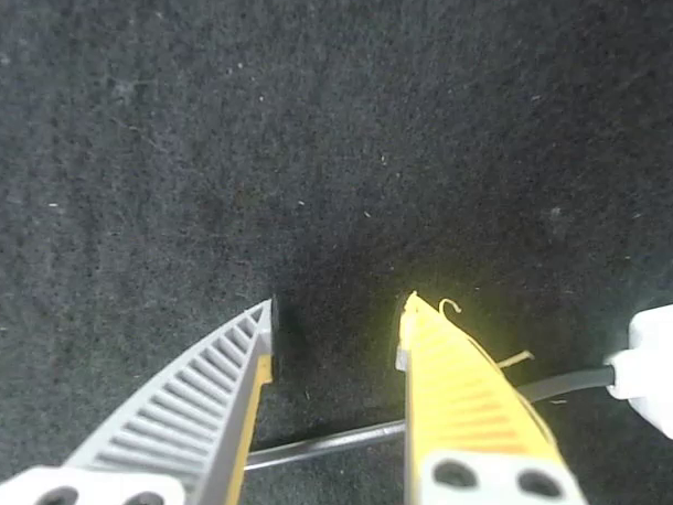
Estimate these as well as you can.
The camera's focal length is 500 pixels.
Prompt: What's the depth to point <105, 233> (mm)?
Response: 120

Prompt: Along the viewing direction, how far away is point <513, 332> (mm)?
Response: 129

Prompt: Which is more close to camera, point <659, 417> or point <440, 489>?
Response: point <440, 489>

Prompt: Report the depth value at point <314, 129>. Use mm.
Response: 117

